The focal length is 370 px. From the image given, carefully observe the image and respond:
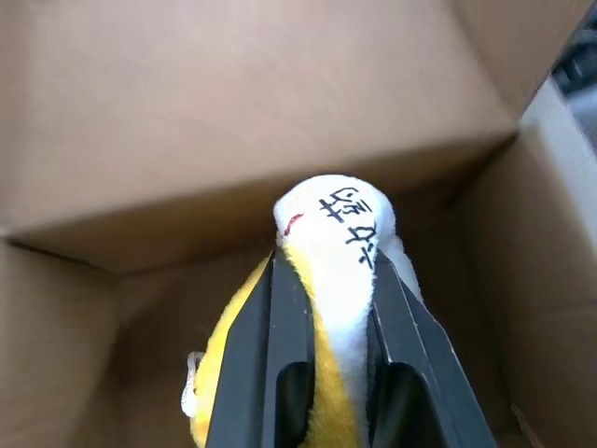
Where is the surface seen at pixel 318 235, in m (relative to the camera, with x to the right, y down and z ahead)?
(0.005, 0.002, 0.076)

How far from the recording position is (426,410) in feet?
0.19

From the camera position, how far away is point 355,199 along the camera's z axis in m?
0.09

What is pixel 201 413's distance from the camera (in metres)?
0.07

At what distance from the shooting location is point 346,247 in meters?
0.07

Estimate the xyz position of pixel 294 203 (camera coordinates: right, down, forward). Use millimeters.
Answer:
(0, -6, 90)

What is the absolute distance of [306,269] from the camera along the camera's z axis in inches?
2.87

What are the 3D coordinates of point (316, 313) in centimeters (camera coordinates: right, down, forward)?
(0.4, 1.6, 6.7)

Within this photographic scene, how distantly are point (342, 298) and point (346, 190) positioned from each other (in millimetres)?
31

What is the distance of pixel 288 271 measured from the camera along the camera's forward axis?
7.6cm

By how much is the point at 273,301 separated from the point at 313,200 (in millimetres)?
28

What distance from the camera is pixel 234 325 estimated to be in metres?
0.07

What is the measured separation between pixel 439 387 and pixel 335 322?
20 millimetres

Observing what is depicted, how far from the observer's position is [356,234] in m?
0.08

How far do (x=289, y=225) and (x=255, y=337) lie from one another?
3.0 centimetres

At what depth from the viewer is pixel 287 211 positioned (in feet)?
0.29
